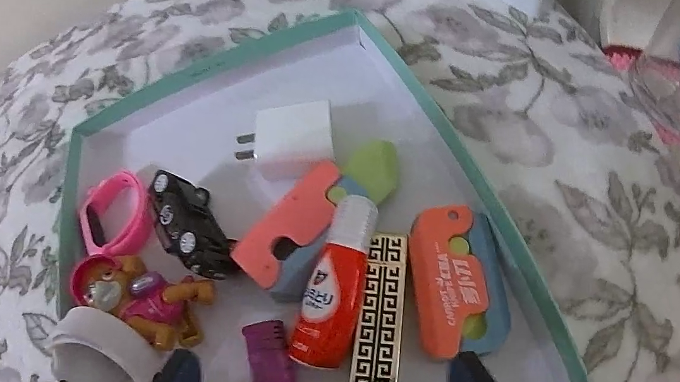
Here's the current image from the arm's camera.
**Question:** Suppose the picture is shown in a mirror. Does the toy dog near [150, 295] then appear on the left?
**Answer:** No.

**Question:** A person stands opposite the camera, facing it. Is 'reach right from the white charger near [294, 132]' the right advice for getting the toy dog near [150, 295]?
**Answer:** Yes.

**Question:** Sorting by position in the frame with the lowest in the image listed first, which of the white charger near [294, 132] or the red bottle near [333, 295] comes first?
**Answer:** The red bottle.

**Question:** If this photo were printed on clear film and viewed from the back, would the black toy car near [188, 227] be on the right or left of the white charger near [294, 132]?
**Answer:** Right.

